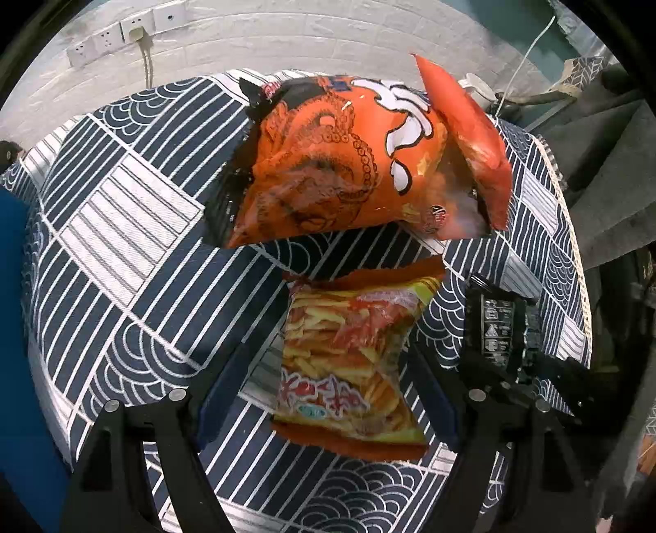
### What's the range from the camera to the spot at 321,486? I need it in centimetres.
about 11.7 cm

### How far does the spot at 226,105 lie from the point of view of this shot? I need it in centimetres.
about 12.9 cm

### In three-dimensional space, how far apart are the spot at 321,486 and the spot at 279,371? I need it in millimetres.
about 84 mm

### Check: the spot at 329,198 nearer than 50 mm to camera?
no

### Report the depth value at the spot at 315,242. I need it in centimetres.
about 15.0 cm

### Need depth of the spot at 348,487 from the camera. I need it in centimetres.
about 12.1 cm

